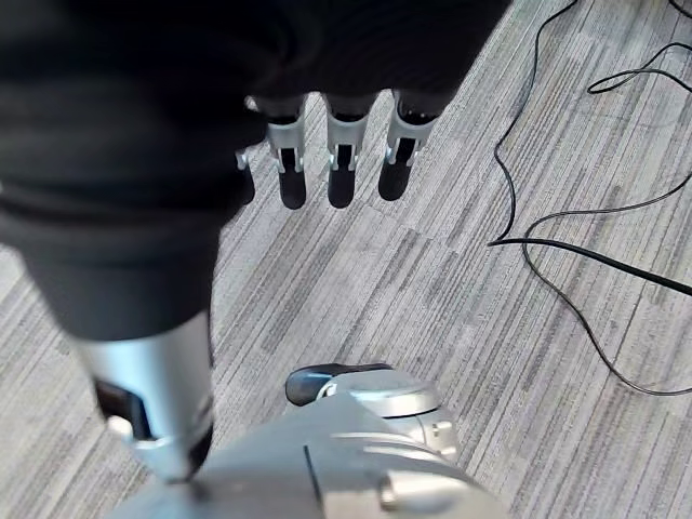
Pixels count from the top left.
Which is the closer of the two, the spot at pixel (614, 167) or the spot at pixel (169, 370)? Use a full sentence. Of the spot at pixel (614, 167) and the spot at pixel (169, 370), the lower depth value goes to the spot at pixel (169, 370).
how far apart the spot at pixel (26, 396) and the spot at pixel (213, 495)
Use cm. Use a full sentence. The spot at pixel (26, 396) and the spot at pixel (213, 495) are 58.1 centimeters apart.
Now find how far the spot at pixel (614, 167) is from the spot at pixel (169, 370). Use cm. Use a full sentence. The direct distance between the spot at pixel (169, 370) and the spot at pixel (614, 167) works out to 77.6 centimeters.
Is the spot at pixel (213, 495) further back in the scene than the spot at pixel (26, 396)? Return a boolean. False
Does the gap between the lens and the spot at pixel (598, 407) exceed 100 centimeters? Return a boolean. False
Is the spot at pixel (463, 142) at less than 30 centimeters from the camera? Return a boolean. False
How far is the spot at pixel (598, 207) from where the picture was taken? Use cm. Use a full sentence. The distance from the camera to the spot at pixel (598, 207) comes out to 58.6 centimeters.
